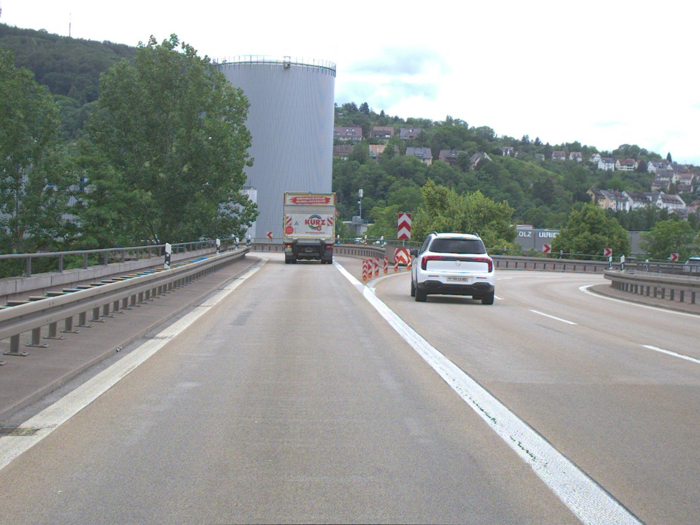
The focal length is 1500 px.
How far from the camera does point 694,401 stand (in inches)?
576

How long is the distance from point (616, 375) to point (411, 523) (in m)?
9.64

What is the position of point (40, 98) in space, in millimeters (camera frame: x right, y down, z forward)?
(-15564, -8210, 75236)

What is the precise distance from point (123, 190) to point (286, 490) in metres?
68.9

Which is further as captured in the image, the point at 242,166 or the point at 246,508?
the point at 242,166

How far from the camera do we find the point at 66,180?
74836mm

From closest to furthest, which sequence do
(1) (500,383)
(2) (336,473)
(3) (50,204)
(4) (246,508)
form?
1. (4) (246,508)
2. (2) (336,473)
3. (1) (500,383)
4. (3) (50,204)

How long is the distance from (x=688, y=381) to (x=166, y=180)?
210ft

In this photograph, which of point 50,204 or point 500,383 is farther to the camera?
point 50,204

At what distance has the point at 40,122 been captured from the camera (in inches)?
2975

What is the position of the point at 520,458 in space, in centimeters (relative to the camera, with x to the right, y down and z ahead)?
(119, 137, 1054)

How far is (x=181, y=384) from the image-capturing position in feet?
50.7

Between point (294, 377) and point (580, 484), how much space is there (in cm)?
725

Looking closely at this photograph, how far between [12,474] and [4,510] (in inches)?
48.5

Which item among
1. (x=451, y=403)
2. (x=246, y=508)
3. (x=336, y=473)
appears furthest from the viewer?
(x=451, y=403)

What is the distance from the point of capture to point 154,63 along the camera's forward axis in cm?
7968

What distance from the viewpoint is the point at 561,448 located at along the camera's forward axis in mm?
11109

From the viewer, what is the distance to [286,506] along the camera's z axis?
8.53 m

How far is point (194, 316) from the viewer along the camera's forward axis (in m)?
28.3

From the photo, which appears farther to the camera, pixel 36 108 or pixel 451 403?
pixel 36 108

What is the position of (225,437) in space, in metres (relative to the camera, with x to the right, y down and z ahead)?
(-0.95, 1.33, 11.48)

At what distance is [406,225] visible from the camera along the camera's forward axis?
70.1m

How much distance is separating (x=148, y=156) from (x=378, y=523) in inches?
2772
